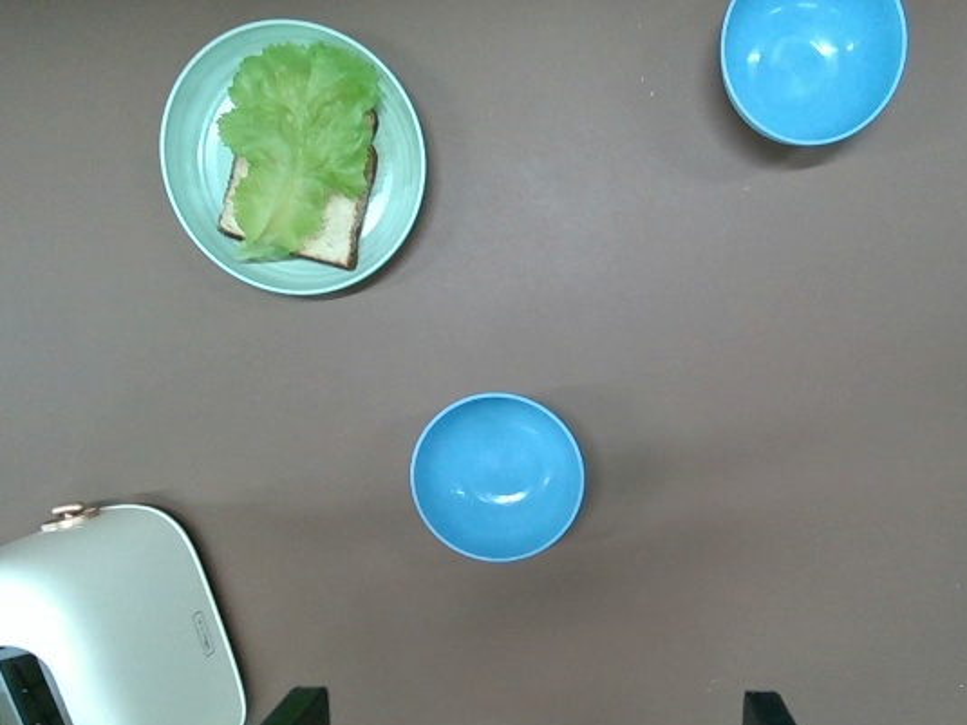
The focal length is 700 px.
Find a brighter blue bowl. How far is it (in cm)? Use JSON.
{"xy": [814, 62], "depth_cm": 54.6}
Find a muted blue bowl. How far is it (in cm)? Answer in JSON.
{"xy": [497, 478], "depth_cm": 59.2}
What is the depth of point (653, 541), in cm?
61.5
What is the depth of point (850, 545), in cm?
61.9
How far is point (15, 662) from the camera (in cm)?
47.4
